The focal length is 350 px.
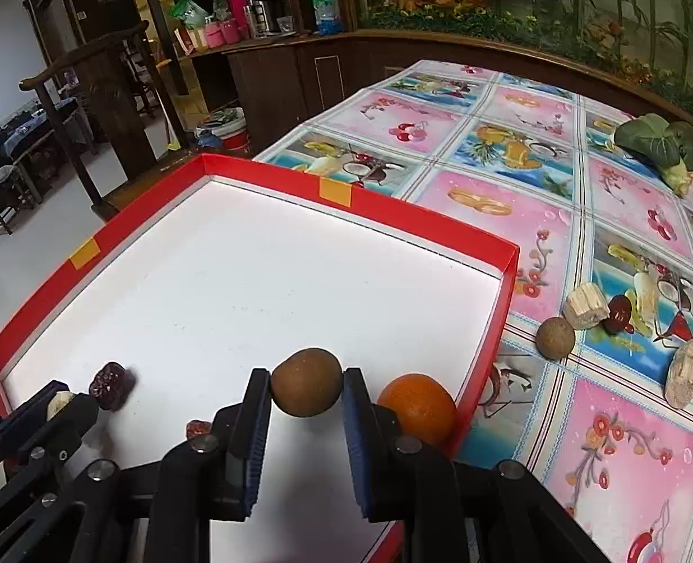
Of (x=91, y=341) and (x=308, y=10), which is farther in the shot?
(x=308, y=10)

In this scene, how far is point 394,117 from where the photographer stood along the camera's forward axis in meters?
0.369

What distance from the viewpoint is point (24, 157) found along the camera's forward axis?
1.995 meters

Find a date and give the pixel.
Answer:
[620,312]

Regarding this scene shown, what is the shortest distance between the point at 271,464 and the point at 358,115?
364 mm

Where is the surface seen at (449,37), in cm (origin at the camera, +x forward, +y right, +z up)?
(96.3, 39.3, 85.9)

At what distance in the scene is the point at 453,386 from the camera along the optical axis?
6.04 inches

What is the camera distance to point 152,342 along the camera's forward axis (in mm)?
173

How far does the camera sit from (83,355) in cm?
16.6

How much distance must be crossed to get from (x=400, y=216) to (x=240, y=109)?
72.96 inches

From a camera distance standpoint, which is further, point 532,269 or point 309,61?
point 309,61

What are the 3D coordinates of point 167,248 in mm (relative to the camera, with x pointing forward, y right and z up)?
(226, -129, 25)

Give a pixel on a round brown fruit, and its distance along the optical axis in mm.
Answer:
(306, 382), 107 mm

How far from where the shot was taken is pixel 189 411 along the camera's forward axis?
0.146 meters

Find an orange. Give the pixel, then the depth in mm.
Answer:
(417, 409), 117 mm

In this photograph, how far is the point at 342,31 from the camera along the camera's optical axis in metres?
1.145

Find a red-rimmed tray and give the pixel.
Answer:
[448, 229]

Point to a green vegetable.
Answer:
(661, 145)

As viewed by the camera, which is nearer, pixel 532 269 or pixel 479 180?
pixel 532 269

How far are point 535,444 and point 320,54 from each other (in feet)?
4.841

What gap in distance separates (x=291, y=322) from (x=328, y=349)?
0.087 feet

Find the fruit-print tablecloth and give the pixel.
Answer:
(605, 462)

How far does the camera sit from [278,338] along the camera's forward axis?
17.4 cm
